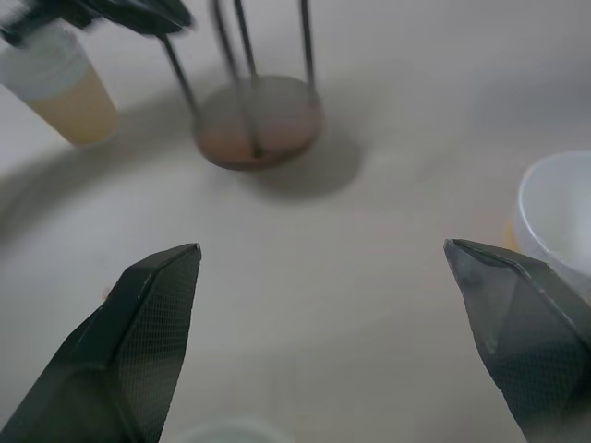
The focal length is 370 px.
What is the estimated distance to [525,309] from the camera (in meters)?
0.069

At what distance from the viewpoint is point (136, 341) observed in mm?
63

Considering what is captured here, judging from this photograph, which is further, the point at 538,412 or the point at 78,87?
the point at 78,87

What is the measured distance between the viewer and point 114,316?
63 mm

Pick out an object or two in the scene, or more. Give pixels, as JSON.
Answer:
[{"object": "holder", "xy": [259, 119]}]

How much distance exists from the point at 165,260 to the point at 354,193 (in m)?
0.230

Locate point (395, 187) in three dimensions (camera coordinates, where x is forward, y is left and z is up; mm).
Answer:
(295, -85, 27)

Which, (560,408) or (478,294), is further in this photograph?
(478,294)

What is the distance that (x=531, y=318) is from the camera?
0.067m

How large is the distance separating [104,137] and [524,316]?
382 mm

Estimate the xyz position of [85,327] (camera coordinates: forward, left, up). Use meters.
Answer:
(0.062, 0.036, -0.018)

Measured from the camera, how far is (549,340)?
0.208 feet

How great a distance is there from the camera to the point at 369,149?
0.317m

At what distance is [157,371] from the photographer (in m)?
0.071

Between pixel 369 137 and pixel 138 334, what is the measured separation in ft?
0.962

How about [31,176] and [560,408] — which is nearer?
[560,408]

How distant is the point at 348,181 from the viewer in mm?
301
